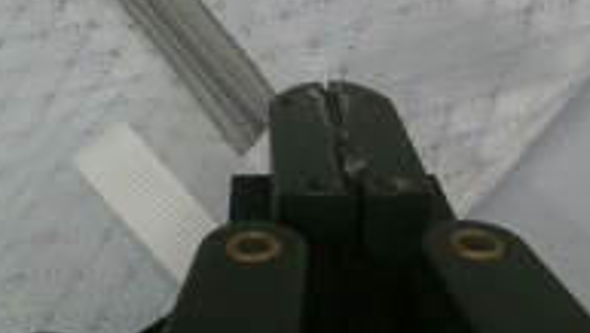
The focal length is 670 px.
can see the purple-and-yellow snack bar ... No.
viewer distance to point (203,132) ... 104mm.
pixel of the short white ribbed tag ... (139,200)
